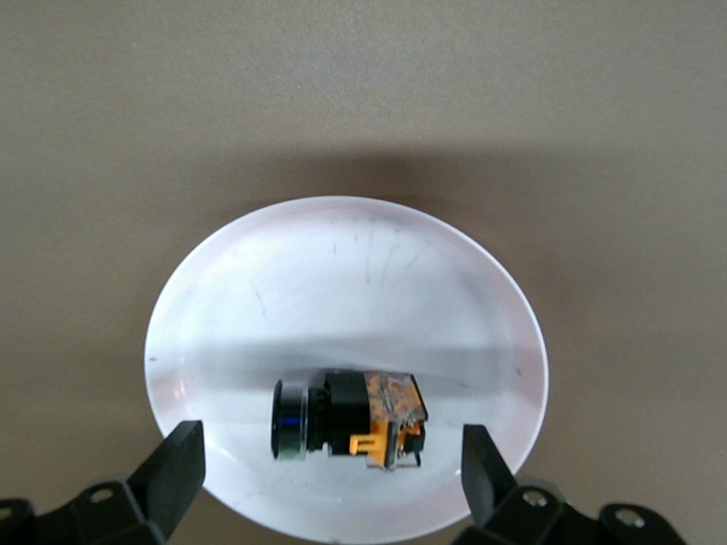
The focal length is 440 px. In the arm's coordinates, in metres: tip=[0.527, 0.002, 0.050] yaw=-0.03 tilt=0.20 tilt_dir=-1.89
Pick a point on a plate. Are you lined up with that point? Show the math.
Plate: pixel (311, 286)
Where the gripper would land: (345, 384)
Gap right in the picture ≈ -0.017 m
Gap up in the picture ≈ 0.040 m
Picture right, in the arm's axes = (cos(yaw), sin(yaw)) = (cos(-0.03), sin(-0.03)) = (1.000, -0.030)
Picture up, in the arm's axes = (-sin(yaw), cos(yaw)) = (0.030, 1.000)
Move = gap right * picture right + gap up * picture up = -0.017 * (1.000, -0.030) + 0.040 * (0.030, 1.000) = (-0.016, 0.041) m
Target = tip + move = (0.527, 0.002) + (-0.016, 0.041) = (0.511, 0.043) m
Length of the move = sqrt((-0.016)^2 + 0.041^2) = 0.044 m
Lined up (within 0.02 m)? 0.044 >= 0.02, so no
